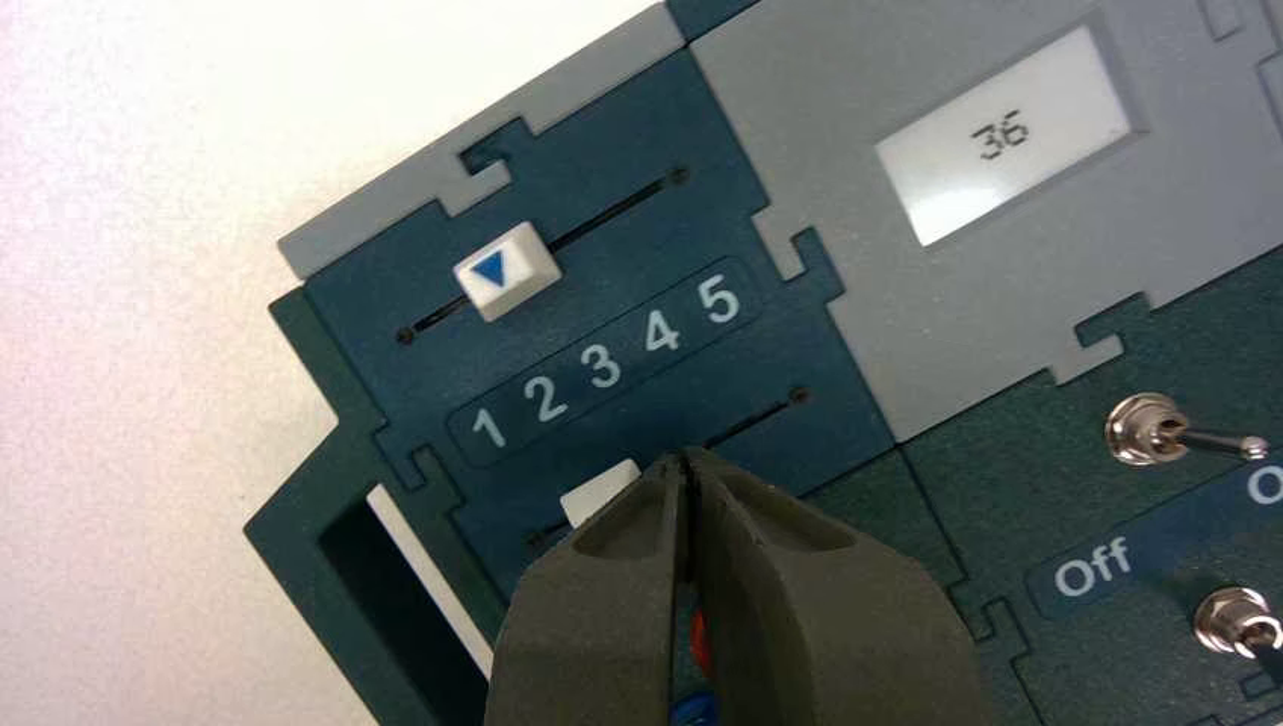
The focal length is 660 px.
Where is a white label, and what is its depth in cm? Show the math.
Location: (1040, 117)
Endpoints: (899, 195), (1109, 78)
Span in the image = √((1109 - 899)² + (195 - 78)²) = 240 px
Real span ≈ 4.9 cm
Depth = focal length × real span / span in the image = 660 × 4.9 / 240 = 13.5 cm
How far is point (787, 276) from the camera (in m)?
0.14
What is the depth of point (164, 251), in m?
0.23
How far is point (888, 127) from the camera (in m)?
0.14
